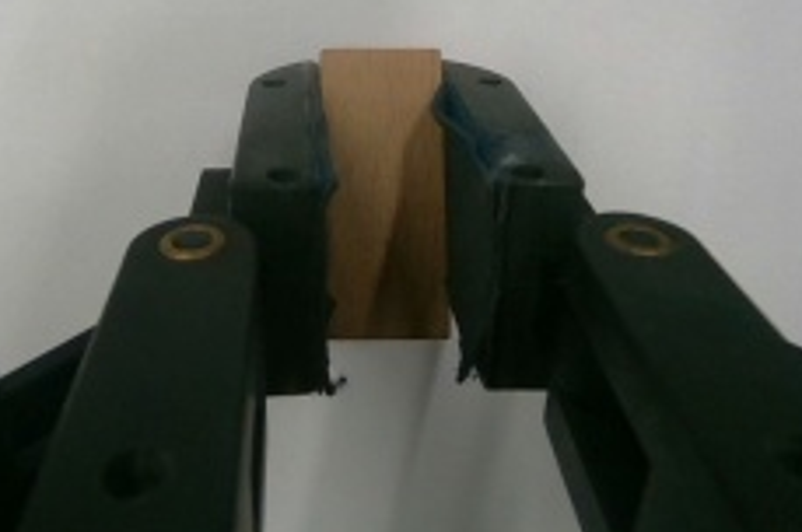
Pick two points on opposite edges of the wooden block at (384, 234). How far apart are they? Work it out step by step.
Physical span ≈ 3.8 cm
Opposite edges: (381, 49), (386, 336)
Span in pixels = √((386 - 381)² + (336 - 49)²) = 287 px
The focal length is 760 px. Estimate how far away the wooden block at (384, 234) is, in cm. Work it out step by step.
Depth = focal length · physical span / span in pixels = 760 · 3.8 / 287 = 10.1 cm
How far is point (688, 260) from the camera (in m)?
0.074
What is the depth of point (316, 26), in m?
0.124
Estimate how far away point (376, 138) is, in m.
0.100
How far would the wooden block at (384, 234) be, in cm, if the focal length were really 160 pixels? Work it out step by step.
Depth = focal length · physical span / span in pixels = 160 · 3.8 / 287 = 2.1 cm
